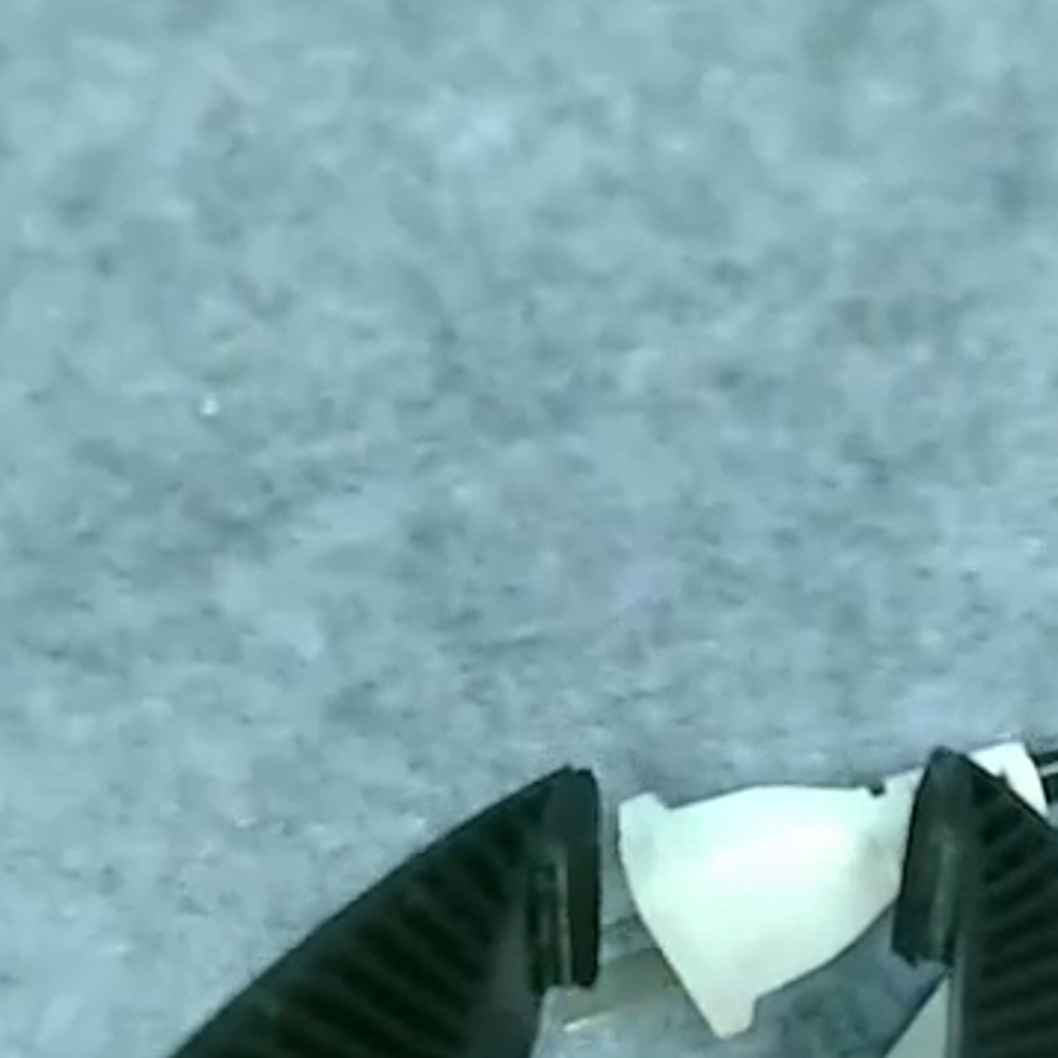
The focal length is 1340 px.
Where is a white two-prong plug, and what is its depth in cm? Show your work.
Position in the image: (738, 922)
Endpoints: (766, 789), (783, 984)
Apparent size = √((783 - 766)² + (984 - 789)²) = 196 px
True size ≈ 2.2 cm
Distance from the camera = focal length · true size / apparent size = 1340 · 2.2 / 196 = 15.0 cm
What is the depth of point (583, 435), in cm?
13.4
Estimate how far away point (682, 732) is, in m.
0.15
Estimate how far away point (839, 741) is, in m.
0.15
